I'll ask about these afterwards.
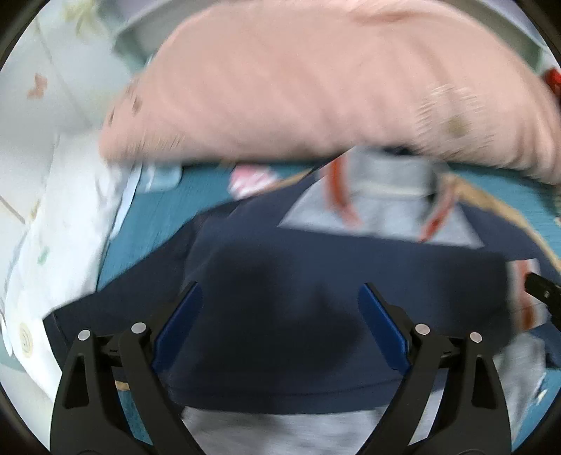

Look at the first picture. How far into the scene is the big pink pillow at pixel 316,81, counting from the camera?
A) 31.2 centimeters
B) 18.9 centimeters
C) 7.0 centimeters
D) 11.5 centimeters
B
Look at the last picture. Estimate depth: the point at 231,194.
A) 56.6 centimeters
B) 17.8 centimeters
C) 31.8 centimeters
C
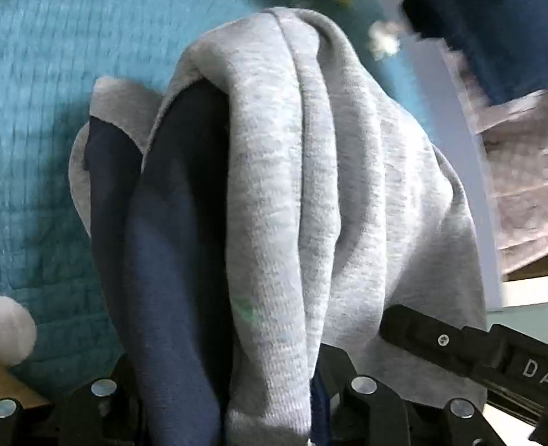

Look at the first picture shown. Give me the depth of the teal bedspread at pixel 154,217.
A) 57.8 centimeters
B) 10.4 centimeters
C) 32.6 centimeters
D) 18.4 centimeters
C
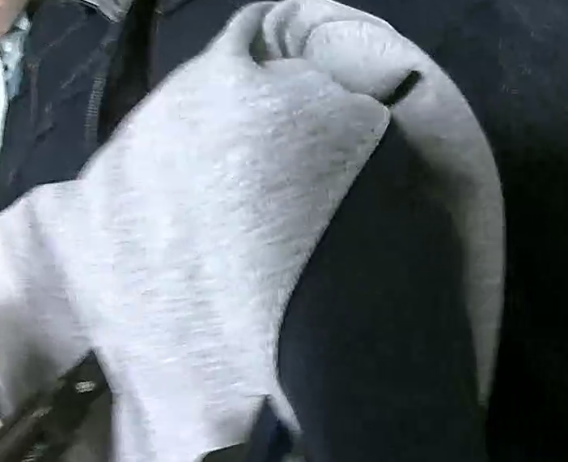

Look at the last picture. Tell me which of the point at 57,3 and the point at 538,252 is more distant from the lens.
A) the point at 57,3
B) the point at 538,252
A
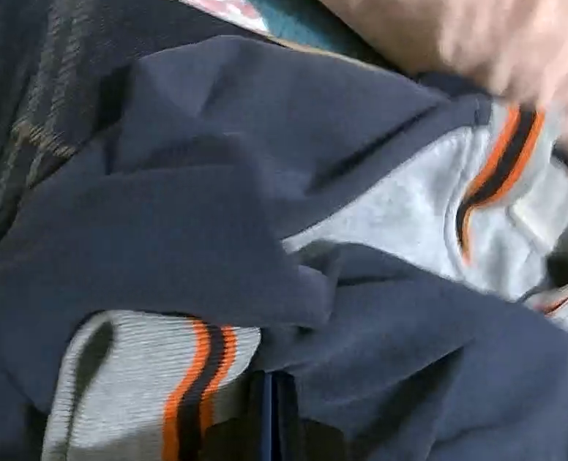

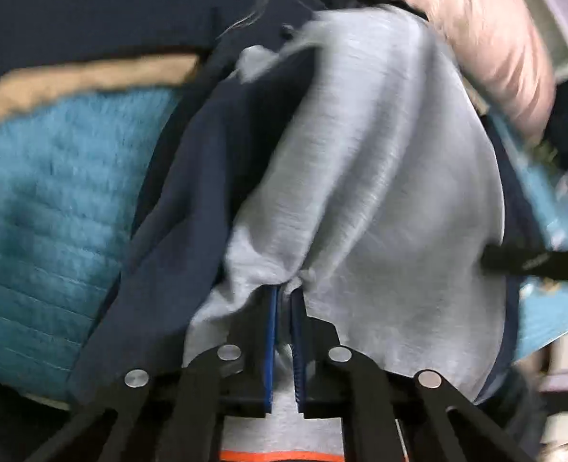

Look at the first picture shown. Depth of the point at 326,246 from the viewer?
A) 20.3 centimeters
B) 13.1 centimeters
A
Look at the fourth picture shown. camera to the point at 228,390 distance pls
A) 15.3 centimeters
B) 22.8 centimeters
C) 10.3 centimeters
C
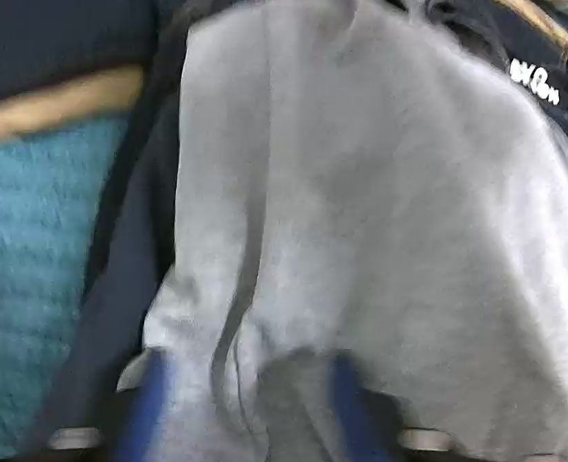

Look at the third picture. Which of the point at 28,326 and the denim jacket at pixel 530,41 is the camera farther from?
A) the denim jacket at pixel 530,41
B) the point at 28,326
B
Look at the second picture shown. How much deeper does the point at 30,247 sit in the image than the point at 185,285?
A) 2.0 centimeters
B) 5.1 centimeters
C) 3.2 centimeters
B
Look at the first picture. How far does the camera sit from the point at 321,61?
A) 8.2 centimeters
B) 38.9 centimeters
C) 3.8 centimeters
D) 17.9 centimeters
D
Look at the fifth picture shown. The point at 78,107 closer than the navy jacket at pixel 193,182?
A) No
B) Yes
A
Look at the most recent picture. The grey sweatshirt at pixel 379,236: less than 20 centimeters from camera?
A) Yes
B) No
A
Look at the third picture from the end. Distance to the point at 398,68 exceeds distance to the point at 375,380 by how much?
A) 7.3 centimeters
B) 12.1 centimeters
B
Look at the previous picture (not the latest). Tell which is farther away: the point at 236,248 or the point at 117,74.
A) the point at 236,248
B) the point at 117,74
B
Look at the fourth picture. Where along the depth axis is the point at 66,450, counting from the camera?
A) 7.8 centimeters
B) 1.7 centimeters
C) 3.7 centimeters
A
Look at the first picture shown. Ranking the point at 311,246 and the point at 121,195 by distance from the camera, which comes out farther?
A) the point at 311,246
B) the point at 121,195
B
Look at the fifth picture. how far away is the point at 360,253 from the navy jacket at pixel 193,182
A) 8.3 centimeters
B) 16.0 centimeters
A
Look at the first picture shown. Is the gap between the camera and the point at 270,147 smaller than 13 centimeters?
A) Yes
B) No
B
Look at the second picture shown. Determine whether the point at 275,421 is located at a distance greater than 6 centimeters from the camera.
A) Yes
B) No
A
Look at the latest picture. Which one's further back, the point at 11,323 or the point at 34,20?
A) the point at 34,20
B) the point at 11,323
A
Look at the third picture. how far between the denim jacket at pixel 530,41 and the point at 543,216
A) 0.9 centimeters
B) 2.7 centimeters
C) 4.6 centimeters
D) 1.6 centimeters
C
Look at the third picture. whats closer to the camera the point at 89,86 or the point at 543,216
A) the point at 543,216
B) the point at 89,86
A
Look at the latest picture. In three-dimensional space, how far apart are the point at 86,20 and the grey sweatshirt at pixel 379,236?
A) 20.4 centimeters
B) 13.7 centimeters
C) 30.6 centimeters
A
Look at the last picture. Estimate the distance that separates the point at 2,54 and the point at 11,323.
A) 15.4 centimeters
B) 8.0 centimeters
A
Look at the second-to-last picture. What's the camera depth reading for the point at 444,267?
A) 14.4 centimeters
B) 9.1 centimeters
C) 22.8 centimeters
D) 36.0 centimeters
A
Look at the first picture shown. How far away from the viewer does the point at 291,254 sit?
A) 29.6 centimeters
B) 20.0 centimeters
B
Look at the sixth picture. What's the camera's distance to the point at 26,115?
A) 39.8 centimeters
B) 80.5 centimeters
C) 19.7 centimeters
C
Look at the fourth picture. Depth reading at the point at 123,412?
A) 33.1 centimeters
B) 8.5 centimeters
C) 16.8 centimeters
B
